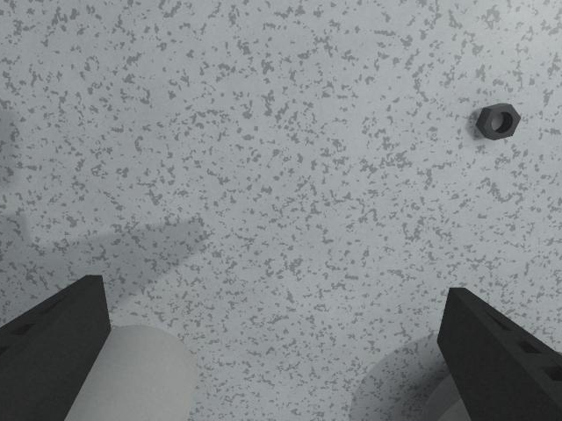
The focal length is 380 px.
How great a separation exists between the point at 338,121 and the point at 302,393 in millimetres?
180

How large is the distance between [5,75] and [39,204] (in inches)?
2.62

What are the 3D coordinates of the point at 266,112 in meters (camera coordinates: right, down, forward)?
(-0.007, -0.050, 0.195)

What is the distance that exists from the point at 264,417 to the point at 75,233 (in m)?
0.174

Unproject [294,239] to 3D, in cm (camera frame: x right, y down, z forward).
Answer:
(0.8, 1.6, 21.9)

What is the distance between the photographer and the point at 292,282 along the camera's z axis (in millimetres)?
229

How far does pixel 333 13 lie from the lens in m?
0.181

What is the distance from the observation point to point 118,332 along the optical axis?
230 mm

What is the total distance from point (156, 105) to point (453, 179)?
0.530 ft

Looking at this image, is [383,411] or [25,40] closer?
[25,40]

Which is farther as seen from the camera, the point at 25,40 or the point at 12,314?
the point at 12,314

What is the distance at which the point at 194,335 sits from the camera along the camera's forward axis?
0.786 ft

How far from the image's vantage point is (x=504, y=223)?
0.722 feet

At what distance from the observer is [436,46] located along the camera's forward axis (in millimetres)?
187

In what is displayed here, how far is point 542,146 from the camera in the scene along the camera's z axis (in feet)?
0.675

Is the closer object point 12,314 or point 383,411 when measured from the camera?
point 12,314

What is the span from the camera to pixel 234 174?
0.206 metres

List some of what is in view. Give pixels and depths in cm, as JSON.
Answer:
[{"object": "nut", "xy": [506, 125], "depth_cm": 19.7}]
